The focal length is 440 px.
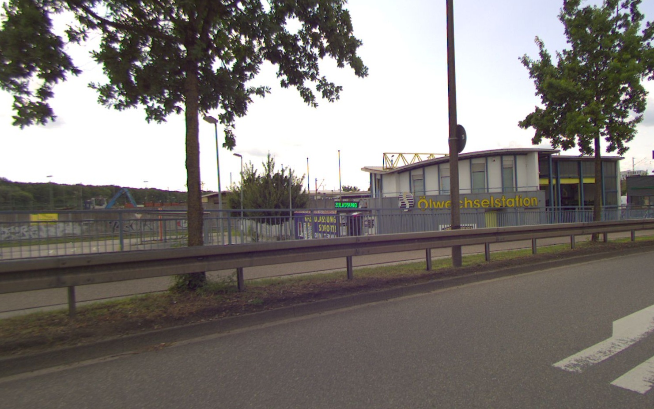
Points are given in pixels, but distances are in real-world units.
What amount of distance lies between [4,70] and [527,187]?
3323 centimetres

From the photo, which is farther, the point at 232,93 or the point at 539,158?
the point at 539,158

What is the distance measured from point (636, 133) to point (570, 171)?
26398 mm

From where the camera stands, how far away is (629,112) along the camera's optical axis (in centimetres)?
1274

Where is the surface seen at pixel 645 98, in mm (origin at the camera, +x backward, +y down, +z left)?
(-12843, -3118, -9725)

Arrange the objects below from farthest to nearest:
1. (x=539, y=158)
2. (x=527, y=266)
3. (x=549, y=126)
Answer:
(x=539, y=158) > (x=549, y=126) > (x=527, y=266)

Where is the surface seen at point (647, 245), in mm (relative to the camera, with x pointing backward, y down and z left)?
(-12557, 1187, -9547)

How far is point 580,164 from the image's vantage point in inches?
1470

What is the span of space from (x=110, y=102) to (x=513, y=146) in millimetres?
30149

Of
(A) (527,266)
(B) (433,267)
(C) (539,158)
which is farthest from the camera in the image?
(C) (539,158)

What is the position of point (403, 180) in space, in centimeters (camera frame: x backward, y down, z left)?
(-3437, -181, -612)

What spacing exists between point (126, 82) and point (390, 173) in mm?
29192

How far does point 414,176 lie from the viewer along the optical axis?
33662 millimetres

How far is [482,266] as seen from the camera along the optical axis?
27.5ft

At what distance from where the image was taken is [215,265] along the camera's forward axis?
560 centimetres

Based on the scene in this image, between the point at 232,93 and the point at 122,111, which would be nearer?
the point at 122,111

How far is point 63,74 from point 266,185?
2609 centimetres

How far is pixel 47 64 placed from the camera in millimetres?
5066

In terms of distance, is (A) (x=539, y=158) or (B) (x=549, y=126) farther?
(A) (x=539, y=158)

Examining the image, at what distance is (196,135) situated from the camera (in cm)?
617

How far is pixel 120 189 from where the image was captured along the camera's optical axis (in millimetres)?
72511

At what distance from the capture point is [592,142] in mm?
14156

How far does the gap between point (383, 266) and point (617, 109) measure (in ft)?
28.9
